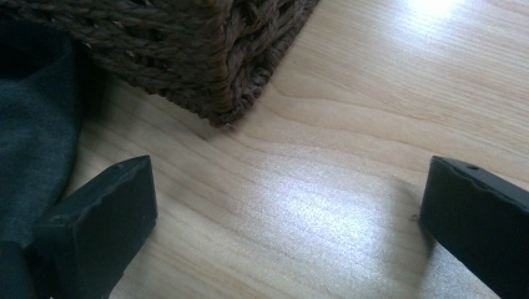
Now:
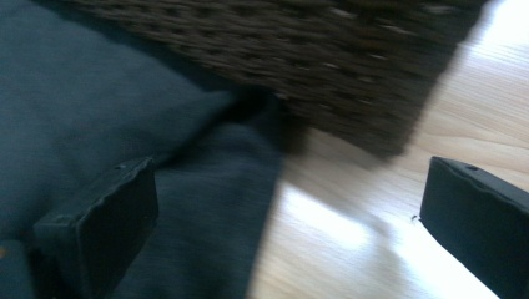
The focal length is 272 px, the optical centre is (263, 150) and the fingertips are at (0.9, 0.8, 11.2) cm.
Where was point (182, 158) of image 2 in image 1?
out of view
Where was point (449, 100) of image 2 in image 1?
[313, 58]
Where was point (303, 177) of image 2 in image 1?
[126, 153]
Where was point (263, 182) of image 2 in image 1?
[52, 159]
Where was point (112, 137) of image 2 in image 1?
out of view
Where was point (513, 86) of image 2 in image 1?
[380, 44]
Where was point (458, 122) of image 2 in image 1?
[319, 82]
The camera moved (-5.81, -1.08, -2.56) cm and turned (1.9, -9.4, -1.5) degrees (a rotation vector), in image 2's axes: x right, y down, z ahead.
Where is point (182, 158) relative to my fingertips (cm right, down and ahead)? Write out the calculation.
In image 1: out of view, so can't triangulate
Estimated depth ~ 13.7 cm
Right of the camera = (x - centre x) * depth / focal length = (182 - 263) * 13.7 / 272 = -4.1 cm
Down from the camera = (y - centre y) * depth / focal length = (158 - 150) * 13.7 / 272 = 0.4 cm
Offset = (right, down, depth) - fingertips = (-4.1, 0.4, 13.7) - (0.9, 0.8, 11.2) = (-5.0, -0.4, 2.5) cm
Between the fingers? no
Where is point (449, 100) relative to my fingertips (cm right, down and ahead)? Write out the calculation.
In image 1: (313, 58)
Lens distortion: small
Corrected for the turn = (313, 58) rotated by (-1.9, 9.4, 1.5) degrees = (363, 66)
Shift in x = 363 - 449 = -86 px
Pixels from centre = 363 - 263 = 100 px
Depth = (focal length * move right - pixels from centre * move ahead) / shift = (272 * (-5.81) - 100 * (-2.56)) / (-86) = (-1580.32 - (-256)) / (-86) = -1324.32 / (-86) = 15.4 cm
Right of the camera ~ 10.7 cm
Down from the camera ~ -2.9 cm
Offset = (right, down, depth) - fingertips = (10.7, -2.9, 15.4) - (0.9, 0.8, 11.2) = (9.8, -3.7, 4.2) cm
Between the fingers? no
